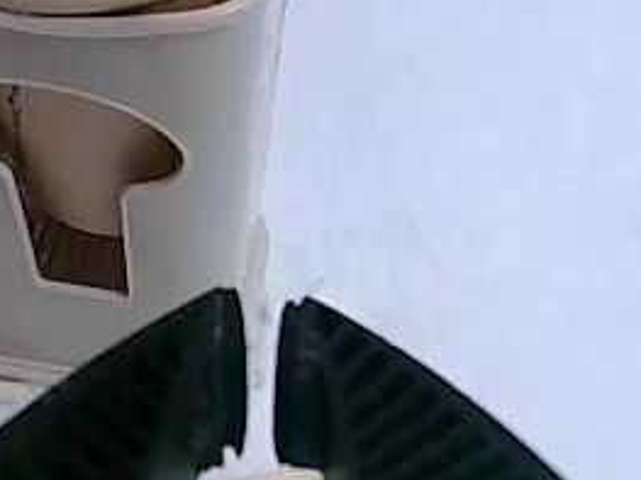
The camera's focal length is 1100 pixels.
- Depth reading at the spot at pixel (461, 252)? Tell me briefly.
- Estimated at 0.339m.
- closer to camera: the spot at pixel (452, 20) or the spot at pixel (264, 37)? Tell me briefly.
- Should be the spot at pixel (264, 37).
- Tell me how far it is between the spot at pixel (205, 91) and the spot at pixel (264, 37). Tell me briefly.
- Straight line: 0.014m.
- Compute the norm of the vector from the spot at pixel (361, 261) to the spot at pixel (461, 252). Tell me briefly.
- Roughly 0.031m in a straight line.
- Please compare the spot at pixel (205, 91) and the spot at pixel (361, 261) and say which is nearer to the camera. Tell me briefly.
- Closer: the spot at pixel (205, 91)
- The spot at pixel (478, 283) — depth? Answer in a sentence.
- It's 0.334m away.
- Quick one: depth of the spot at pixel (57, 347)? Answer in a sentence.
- I'd estimate 0.297m.
